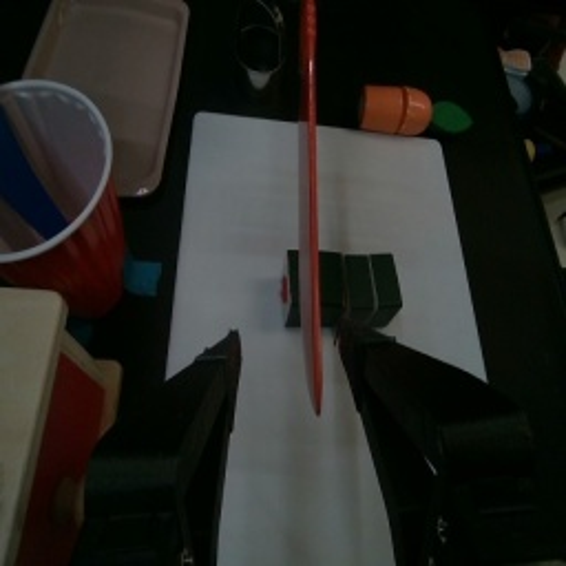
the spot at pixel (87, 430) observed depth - 0.236 m
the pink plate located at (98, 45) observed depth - 0.404 m
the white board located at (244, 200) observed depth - 0.360 m
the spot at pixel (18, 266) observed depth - 0.204 m
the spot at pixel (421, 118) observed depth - 0.392 m
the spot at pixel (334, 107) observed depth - 0.415 m
